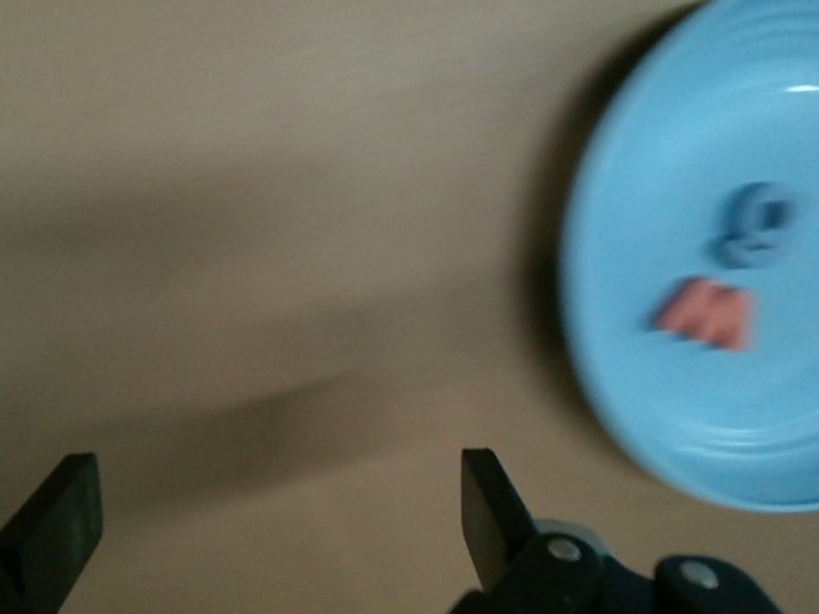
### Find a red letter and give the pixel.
[705, 311]

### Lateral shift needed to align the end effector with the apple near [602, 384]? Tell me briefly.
I'd need a view that shows the apple, and this one doesn't.

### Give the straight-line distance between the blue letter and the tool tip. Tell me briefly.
approx 19.6 centimetres

